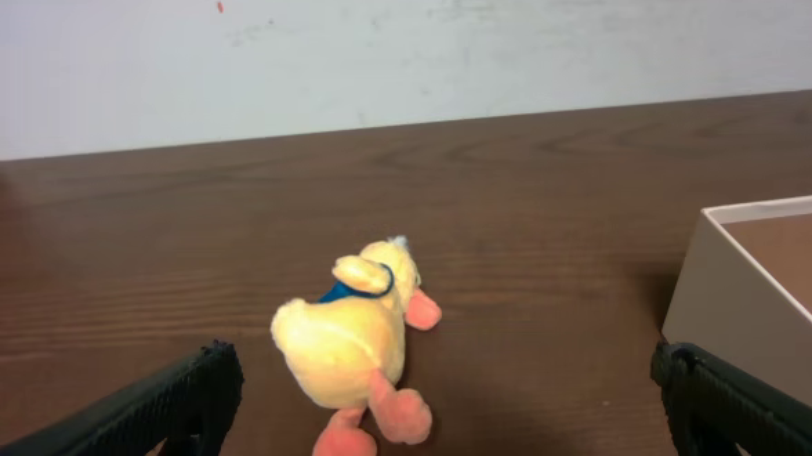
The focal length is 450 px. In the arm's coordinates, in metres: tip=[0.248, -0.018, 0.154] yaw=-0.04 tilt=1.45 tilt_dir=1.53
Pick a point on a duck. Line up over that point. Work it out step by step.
Duck: at (352, 346)
Where the gripper would land: below the image
Offset right in the image ≈ -0.055 m
Offset up in the image ≈ 0.103 m
Image right, in the arm's axes = (cos(yaw), sin(yaw)) = (cos(-0.04), sin(-0.04)) = (0.999, -0.040)
Image up, in the arm's axes = (-sin(yaw), cos(yaw)) = (0.040, 0.999)
Move = offset right * image right + offset up * image up = -0.055 * (0.999, -0.040) + 0.103 * (0.040, 0.999) = (-0.051, 0.105) m
Goal = tip + move = (0.248, -0.018) + (-0.051, 0.105) = (0.197, 0.087) m
Length of the move = sqrt((-0.051)^2 + 0.105^2) = 0.117 m
Lined up to begin with (within 0.02 m)? 0.117 >= 0.02, so no
